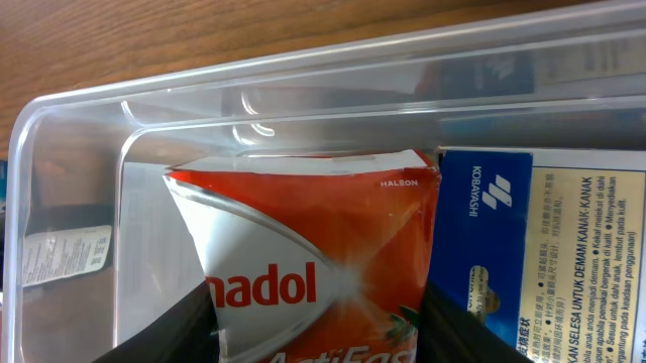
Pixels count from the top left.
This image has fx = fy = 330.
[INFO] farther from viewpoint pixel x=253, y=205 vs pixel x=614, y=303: pixel x=614, y=303
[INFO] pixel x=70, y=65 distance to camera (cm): 27
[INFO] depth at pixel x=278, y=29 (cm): 18
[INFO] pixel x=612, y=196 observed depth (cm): 9
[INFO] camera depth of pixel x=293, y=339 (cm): 8
